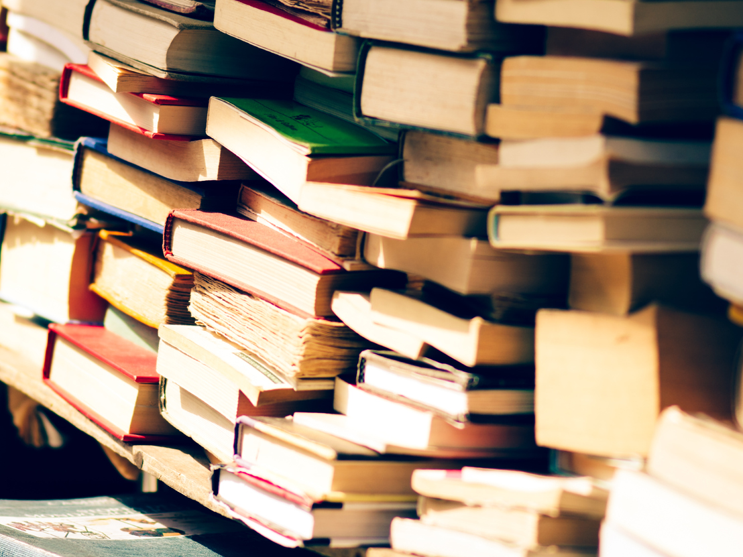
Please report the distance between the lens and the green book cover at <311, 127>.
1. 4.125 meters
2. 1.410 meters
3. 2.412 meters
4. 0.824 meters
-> 2
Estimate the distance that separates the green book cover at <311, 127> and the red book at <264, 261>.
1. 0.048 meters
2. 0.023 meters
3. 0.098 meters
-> 3
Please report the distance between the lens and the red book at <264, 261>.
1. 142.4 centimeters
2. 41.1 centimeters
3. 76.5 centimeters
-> 1
